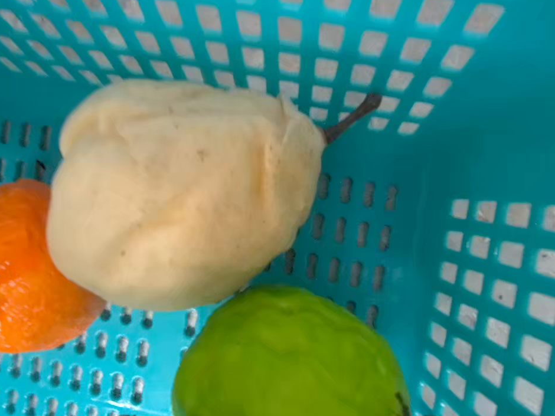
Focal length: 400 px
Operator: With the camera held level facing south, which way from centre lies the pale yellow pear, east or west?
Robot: East
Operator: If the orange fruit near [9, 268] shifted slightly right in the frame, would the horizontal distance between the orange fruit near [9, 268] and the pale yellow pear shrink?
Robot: Yes
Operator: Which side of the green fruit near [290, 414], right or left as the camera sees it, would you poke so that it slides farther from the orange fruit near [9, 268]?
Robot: Left
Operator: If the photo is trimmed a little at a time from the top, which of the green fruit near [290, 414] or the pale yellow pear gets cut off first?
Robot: The pale yellow pear
